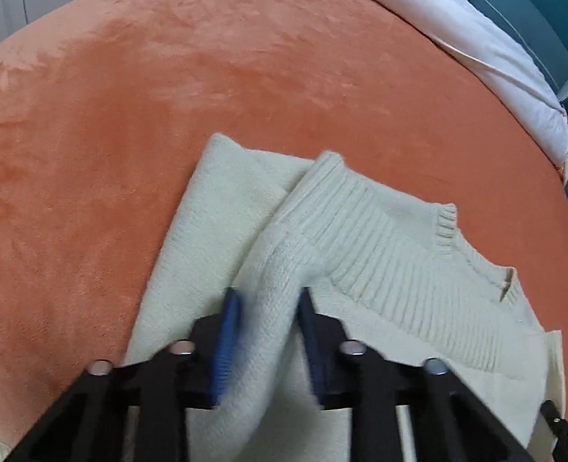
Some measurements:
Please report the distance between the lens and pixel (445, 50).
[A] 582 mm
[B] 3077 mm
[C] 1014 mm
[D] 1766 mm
A

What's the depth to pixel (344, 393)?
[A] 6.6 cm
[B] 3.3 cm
A

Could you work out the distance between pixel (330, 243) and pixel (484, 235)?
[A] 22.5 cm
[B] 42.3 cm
A

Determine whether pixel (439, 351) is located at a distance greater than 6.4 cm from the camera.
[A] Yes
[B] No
A

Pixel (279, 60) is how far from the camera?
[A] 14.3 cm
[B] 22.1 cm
B

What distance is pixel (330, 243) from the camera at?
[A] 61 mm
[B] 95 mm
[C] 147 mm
C

